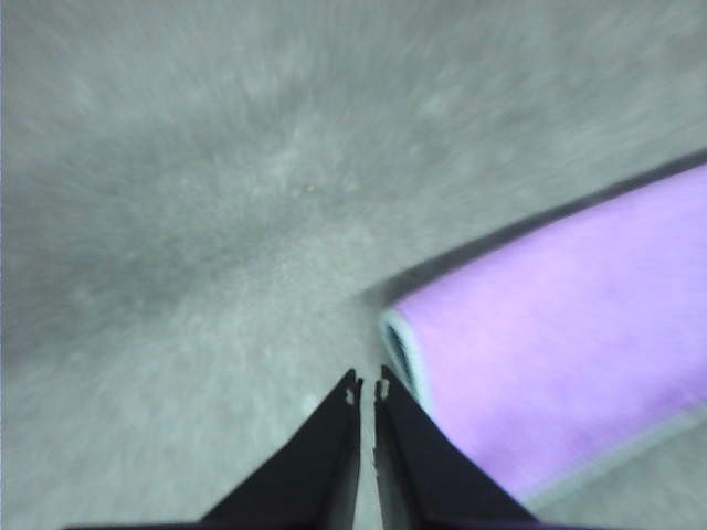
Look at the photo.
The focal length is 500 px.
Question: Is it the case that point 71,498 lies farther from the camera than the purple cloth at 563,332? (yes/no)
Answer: no

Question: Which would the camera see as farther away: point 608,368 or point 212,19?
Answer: point 608,368

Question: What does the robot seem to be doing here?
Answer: It seems to be moving in to grasp a cloth, perhaps to pick it up or fold it.

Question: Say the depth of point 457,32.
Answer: 9.2in

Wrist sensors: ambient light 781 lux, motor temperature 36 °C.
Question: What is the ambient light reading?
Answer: The ambient light reading is 781 lux.

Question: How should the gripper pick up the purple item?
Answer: Pinch it gently by an edge and lift slowly so it doesn't slip or bunch up.

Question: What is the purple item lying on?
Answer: A grey surface.

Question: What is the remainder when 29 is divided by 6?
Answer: The remainder is 5, because 6 times 4 is 24.

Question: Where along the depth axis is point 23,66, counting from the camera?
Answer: 7.7in

